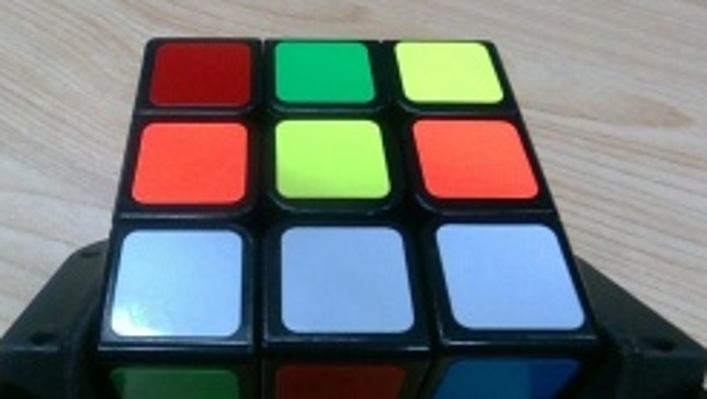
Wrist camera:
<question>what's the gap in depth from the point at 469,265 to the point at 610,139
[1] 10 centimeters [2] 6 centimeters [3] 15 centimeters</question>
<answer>[1]</answer>
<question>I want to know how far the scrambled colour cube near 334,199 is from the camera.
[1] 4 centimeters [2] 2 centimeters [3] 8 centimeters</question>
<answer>[3]</answer>
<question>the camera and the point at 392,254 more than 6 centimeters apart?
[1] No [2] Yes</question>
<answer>[2]</answer>
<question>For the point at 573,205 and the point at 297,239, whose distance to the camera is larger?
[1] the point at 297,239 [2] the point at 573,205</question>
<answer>[2]</answer>
